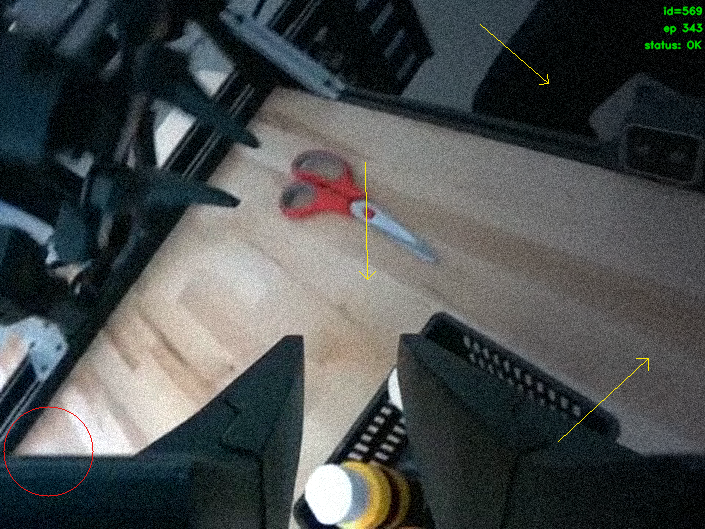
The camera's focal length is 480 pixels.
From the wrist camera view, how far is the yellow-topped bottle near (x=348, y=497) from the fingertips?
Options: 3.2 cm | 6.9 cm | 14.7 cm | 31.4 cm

14.7 cm

